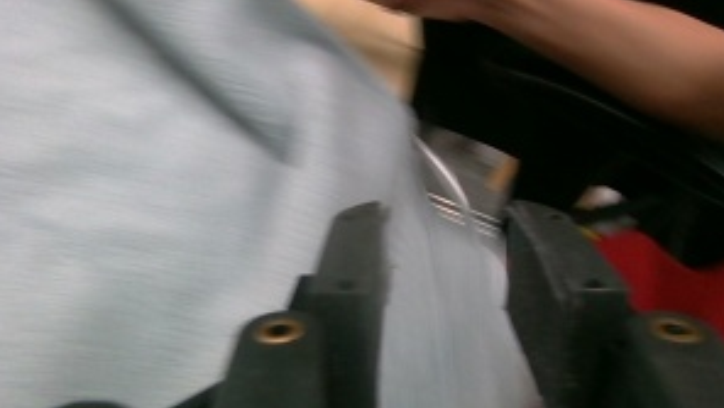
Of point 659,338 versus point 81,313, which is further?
point 81,313

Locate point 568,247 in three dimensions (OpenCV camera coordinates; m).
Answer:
(0.036, 0.008, 0.090)

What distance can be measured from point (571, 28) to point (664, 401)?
1.198ft

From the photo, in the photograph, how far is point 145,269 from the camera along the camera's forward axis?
198 mm

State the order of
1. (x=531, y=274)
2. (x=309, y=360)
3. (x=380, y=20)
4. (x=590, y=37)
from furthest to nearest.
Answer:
(x=380, y=20) > (x=590, y=37) > (x=531, y=274) > (x=309, y=360)

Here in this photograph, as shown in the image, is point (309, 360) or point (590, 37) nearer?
point (309, 360)

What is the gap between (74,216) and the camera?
0.204 metres

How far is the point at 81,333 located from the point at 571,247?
15.6 centimetres

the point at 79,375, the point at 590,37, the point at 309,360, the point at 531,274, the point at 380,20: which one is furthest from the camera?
the point at 380,20

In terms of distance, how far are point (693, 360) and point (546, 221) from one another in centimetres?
4.4

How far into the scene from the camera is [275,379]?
61 mm

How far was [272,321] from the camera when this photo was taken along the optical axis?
0.074 metres

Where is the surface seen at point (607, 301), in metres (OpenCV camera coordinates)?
(0.036, 0.014, 0.075)

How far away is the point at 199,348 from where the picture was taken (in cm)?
18.8

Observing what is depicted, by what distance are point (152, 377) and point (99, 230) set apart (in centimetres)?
6.1

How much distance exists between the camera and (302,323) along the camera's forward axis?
7.1cm

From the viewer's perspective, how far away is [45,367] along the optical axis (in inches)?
6.52

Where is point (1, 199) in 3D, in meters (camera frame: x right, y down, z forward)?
(-0.130, -0.002, 0.200)

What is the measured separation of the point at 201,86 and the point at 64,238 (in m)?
0.109

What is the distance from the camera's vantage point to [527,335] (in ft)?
0.310

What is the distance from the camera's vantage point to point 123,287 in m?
0.191

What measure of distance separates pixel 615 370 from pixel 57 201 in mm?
202
